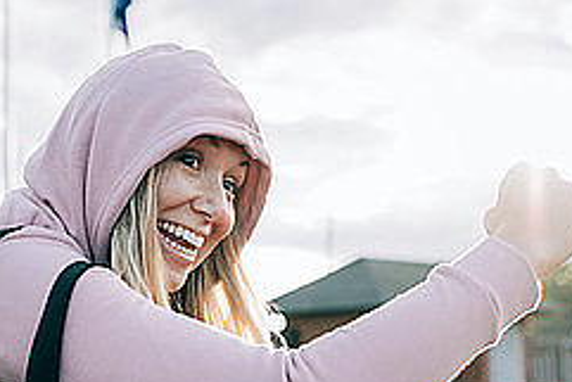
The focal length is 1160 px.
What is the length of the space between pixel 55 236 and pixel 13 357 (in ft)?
0.61

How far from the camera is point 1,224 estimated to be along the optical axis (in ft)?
4.91

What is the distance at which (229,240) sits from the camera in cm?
202

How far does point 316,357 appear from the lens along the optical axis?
1.29 meters

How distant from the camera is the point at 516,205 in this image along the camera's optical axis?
153 centimetres

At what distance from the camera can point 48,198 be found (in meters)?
1.61

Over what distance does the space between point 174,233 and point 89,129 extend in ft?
0.69

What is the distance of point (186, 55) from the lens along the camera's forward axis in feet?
5.47

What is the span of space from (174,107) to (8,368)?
468mm

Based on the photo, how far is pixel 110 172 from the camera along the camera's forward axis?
1.60 m

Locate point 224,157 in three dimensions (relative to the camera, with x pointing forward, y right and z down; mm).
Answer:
(1733, -93, -49)

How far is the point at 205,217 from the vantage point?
1.74 m

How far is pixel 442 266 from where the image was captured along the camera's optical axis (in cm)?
145

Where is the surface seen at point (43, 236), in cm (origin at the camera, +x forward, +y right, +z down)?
(139, -30, 5)

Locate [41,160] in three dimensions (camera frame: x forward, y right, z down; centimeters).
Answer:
(166, -35, -5)
